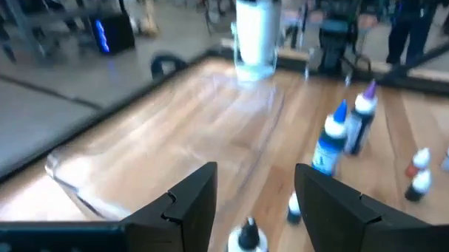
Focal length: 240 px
(1) How far forward is the purple-tipped bottle at (360, 117), measured from the fingertips along where the gripper points, in centimeters? Round it. Just the number.
Solution: 25
(2) Are my fingertips within 30 centimeters of the blue bottle at (333, 138)?
Solution: yes
(3) so is the purple-tipped bottle at (360, 117) left of the tool tip or what
Solution: no
